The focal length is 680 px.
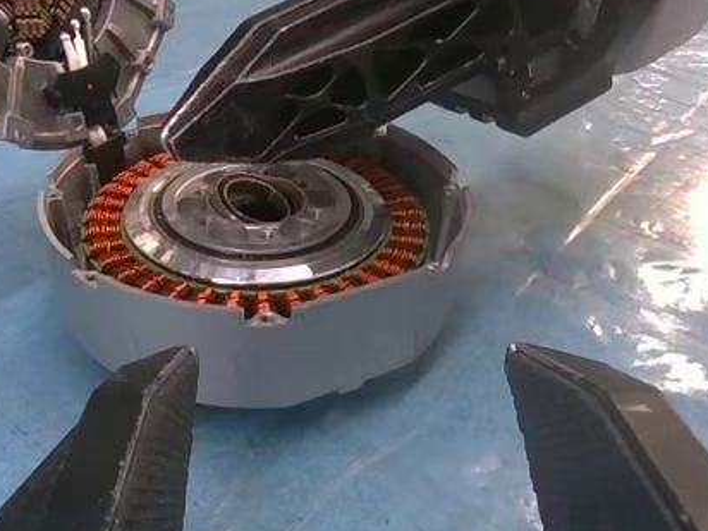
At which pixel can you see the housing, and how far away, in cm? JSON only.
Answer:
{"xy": [246, 346], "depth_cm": 11.9}

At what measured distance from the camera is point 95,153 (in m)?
0.16

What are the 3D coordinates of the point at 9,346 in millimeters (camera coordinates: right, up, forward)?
(-79, -19, 148)

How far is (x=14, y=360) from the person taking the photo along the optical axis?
0.14m

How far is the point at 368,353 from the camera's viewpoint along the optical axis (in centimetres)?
13.2

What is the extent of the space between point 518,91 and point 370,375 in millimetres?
69

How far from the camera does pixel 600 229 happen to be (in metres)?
0.21

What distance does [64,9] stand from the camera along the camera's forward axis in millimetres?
154

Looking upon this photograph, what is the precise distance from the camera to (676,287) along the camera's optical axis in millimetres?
191

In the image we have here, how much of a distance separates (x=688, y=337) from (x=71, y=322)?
0.15 m

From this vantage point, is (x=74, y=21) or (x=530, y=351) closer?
(x=530, y=351)

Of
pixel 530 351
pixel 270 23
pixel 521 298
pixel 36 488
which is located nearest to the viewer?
pixel 36 488

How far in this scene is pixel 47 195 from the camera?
0.14 metres

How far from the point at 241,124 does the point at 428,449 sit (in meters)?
0.07

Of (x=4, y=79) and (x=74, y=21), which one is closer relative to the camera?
(x=4, y=79)

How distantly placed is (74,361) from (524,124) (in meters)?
0.11

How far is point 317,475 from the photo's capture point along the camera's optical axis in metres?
0.13

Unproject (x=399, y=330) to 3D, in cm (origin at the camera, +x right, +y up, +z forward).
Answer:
(0.9, -1.3, 13.4)
